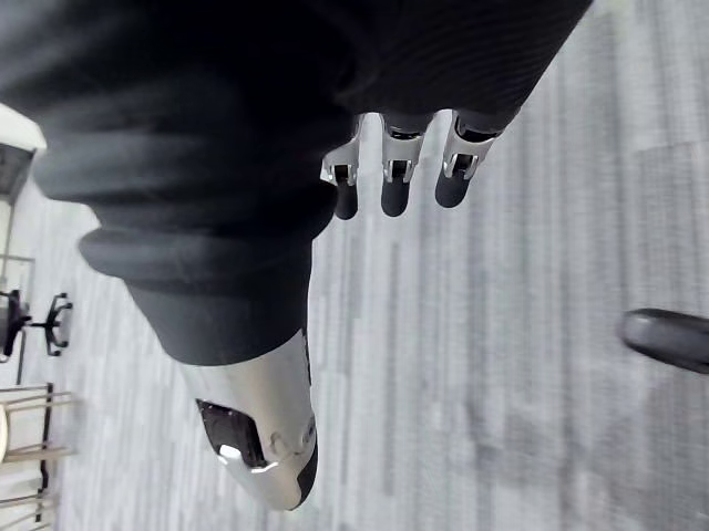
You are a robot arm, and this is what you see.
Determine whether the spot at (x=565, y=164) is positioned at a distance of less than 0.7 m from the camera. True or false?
True
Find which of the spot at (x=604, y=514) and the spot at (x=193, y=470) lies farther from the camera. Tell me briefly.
It's the spot at (x=193, y=470).
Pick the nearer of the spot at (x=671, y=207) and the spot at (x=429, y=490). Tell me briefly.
The spot at (x=671, y=207) is the nearer one.
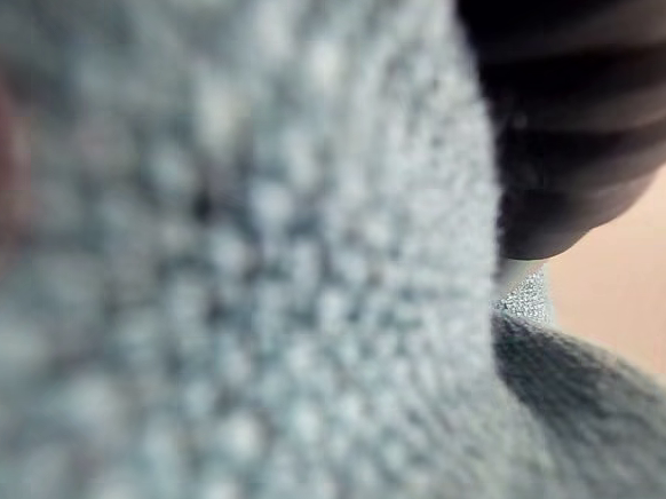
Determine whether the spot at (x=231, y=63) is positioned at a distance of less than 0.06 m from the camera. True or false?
True
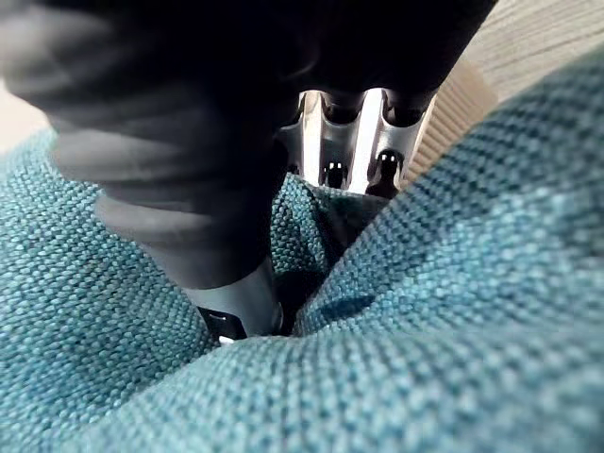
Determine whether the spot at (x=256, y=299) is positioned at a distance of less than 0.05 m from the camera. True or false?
False
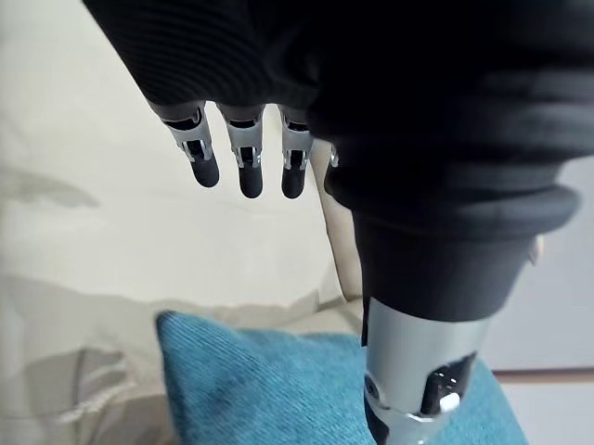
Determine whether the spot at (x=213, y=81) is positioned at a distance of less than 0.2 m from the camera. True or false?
True
